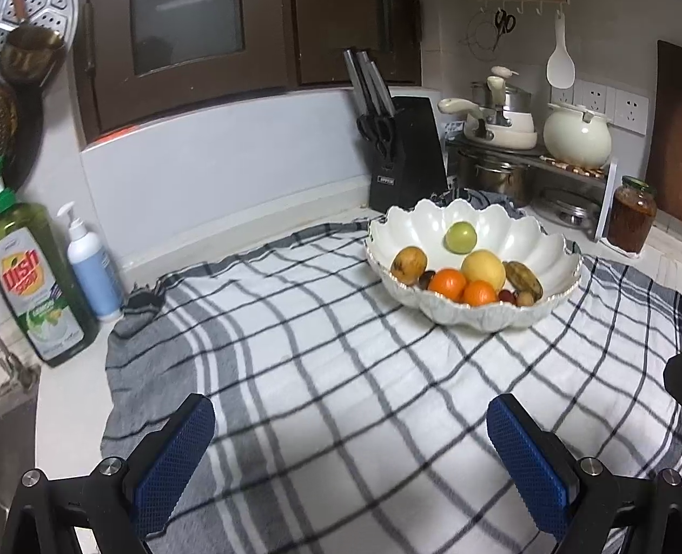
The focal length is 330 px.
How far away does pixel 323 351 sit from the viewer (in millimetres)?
345

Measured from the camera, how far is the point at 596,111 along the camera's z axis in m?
0.531

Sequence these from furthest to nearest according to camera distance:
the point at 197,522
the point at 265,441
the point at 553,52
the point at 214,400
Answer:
the point at 553,52
the point at 214,400
the point at 265,441
the point at 197,522

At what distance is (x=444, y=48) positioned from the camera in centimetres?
66.0

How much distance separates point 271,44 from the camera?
0.471 meters

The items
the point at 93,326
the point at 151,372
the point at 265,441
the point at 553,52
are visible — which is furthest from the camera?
the point at 553,52

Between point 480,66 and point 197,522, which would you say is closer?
point 197,522

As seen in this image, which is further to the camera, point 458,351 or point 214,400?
point 458,351

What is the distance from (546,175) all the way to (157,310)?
2.821ft

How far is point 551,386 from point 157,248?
0.585m

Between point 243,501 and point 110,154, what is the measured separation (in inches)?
18.95

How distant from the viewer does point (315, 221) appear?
2.124ft

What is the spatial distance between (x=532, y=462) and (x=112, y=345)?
1.465 feet

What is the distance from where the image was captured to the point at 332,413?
0.913ft

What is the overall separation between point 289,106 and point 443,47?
45.4cm

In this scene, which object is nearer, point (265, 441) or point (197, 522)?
point (197, 522)

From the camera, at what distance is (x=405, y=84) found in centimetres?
73.4

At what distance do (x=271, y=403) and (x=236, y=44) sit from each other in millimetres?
558

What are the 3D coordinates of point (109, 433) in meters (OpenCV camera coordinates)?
(-0.237, 0.152, 0.249)

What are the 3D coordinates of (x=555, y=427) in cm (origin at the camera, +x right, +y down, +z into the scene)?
(19.4, 13.3, 23.2)

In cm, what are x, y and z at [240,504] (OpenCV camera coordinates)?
(-7.9, 17.2, 20.3)

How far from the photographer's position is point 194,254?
52.4 cm

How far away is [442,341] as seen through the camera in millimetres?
346
